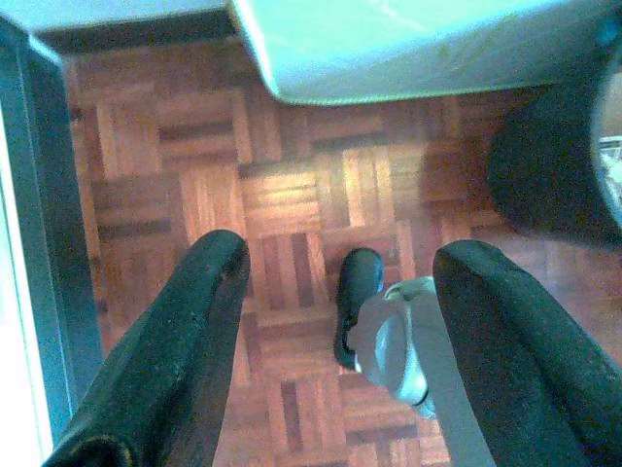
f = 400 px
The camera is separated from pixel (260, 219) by 64 centimetres.
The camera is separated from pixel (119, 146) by 64 centimetres.
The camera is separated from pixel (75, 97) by 64 centimetres.
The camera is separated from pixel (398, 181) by 64 centimetres.
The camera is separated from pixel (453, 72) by 55 centimetres.
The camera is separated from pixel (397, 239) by 64 centimetres.
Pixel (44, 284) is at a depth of 55 centimetres.
